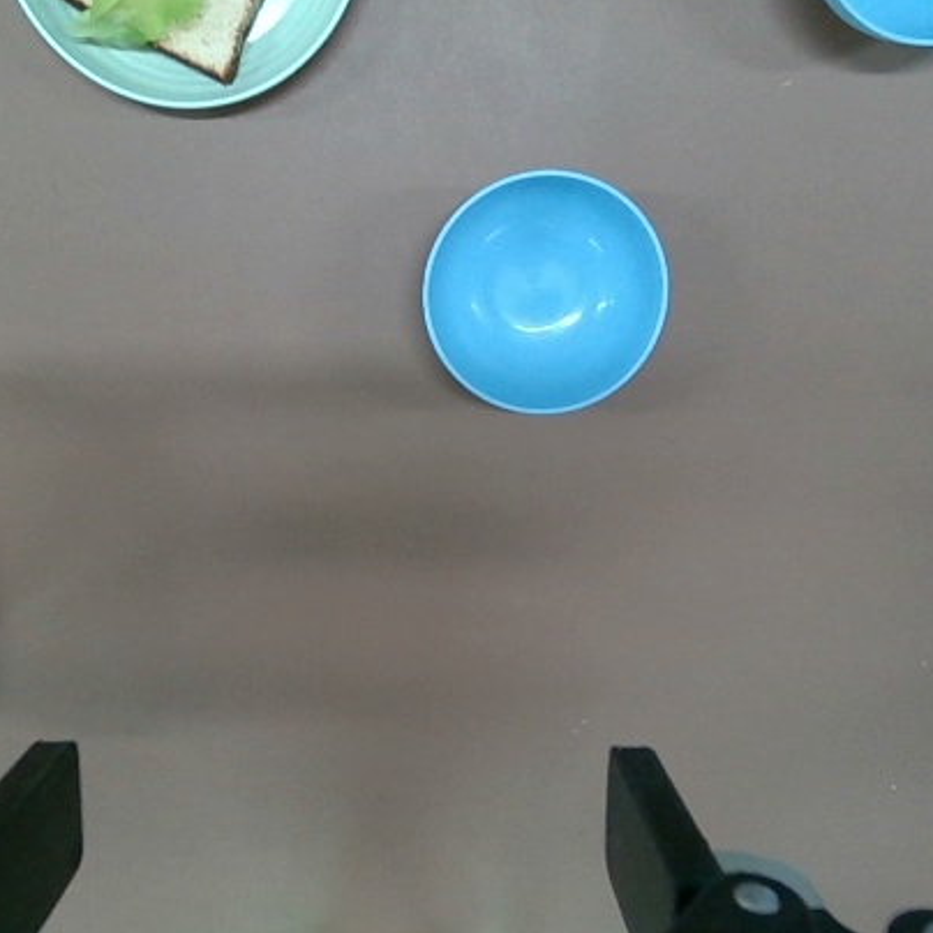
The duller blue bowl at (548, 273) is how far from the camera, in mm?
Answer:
526 millimeters
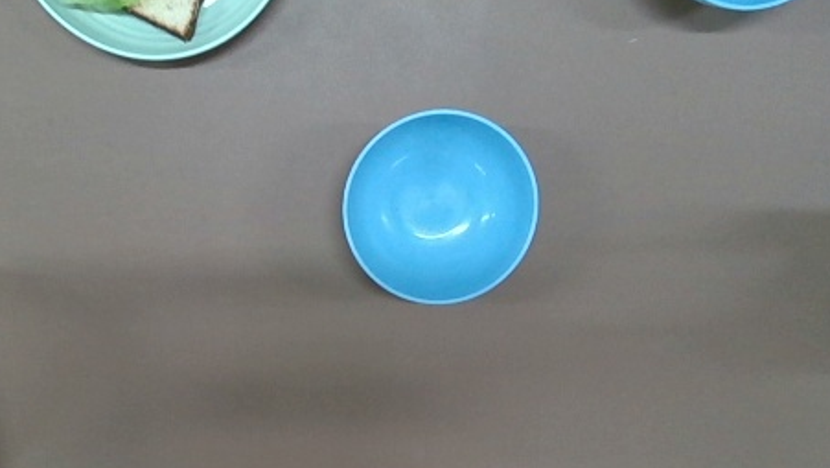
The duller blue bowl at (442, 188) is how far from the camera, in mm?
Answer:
525 millimeters
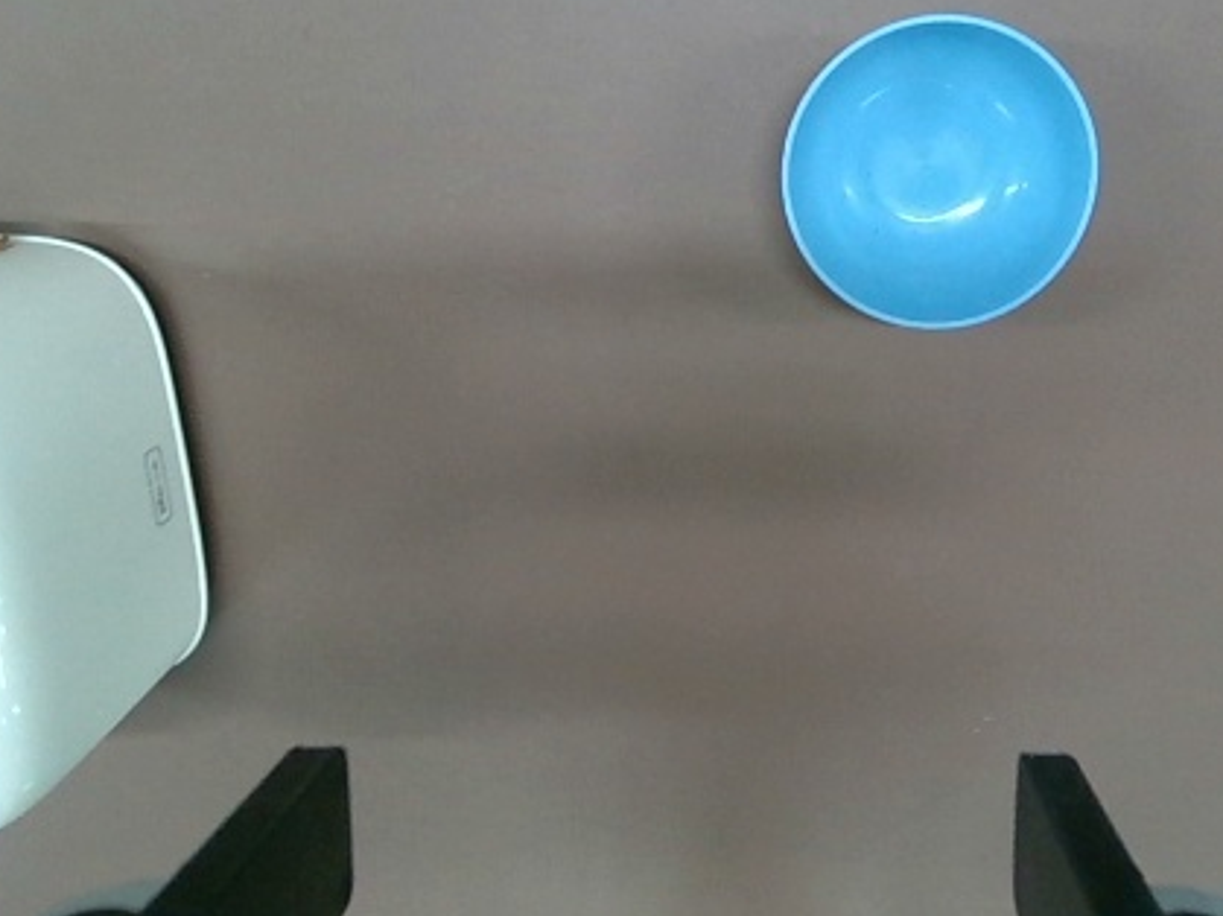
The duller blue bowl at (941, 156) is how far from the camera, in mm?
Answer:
517 millimeters
